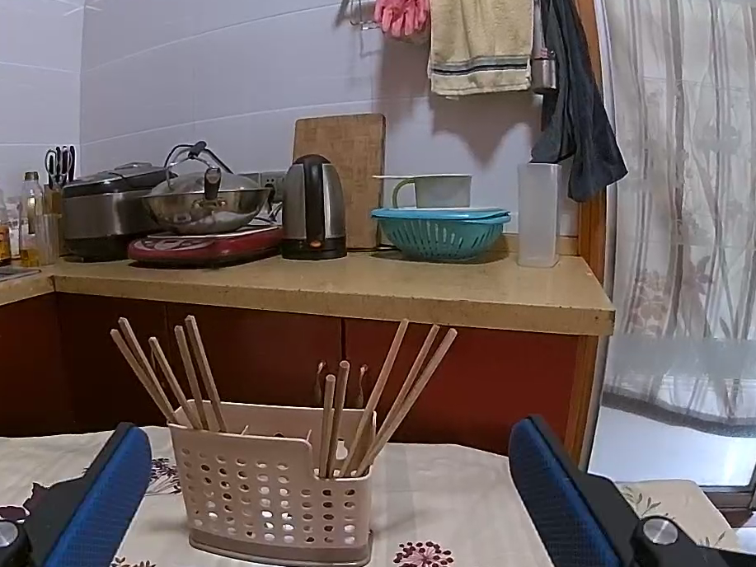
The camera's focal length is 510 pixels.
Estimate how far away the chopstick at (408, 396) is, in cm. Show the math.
True size: about 15.3 cm
Edge pixels: (355, 473), (456, 330)
Size in pixels = sqrt((456 - 355)^2 + (473 - 330)^2) = 175 px
Distance from the camera = focal length * true size / size in pixels = 510 * 15.3 / 175 = 44.6 cm
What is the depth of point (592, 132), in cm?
96.6
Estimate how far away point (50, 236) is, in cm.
119.5
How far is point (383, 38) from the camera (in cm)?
120.2
